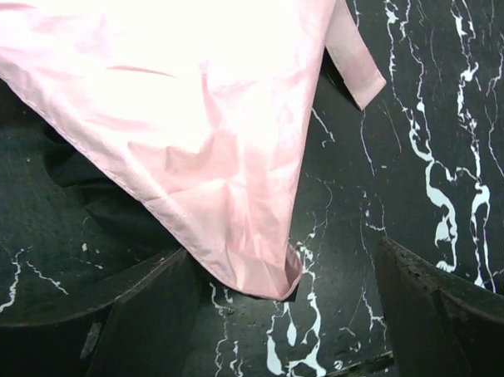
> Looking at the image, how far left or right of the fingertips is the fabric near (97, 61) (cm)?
Left 6.4 cm
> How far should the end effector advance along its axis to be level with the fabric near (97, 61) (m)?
0.033 m
